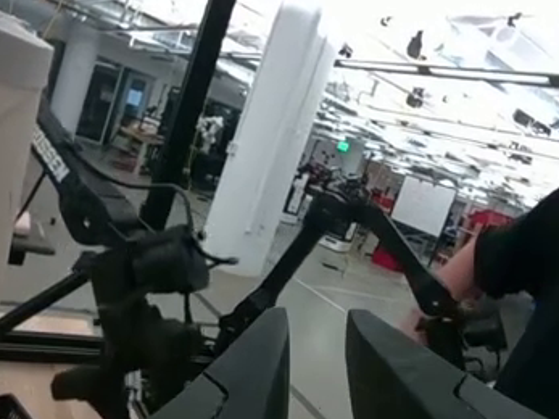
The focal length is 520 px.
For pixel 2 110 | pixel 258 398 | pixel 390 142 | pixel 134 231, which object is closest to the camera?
pixel 258 398

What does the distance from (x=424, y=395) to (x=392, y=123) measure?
502.4cm

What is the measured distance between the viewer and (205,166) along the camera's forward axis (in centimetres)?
455.2

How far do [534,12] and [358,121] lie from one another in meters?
1.774

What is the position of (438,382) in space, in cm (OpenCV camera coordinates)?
(2.2, 2.4, 7.1)

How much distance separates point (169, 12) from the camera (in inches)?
178.25

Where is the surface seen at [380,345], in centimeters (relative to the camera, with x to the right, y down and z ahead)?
(1.7, 2.2, 8.4)

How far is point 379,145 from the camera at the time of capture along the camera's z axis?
16.299 ft

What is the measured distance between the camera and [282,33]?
11.654 ft

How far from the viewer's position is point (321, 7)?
11.653 feet

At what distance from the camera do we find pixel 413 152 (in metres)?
4.893

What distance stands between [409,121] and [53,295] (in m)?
4.464

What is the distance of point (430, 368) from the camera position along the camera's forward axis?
0.248ft

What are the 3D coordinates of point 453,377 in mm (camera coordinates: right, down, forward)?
(25, 24, 73)

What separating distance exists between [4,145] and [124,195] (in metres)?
0.426

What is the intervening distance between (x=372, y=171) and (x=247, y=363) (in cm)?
500.1

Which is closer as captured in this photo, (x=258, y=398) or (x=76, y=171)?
(x=258, y=398)

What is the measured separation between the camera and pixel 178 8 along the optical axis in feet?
14.873

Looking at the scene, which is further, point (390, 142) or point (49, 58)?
point (390, 142)

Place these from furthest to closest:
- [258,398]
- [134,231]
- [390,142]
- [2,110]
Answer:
[390,142] > [134,231] > [2,110] > [258,398]

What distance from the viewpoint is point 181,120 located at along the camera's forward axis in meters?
0.801

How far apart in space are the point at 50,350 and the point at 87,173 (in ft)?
1.216

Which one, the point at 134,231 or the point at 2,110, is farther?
the point at 134,231
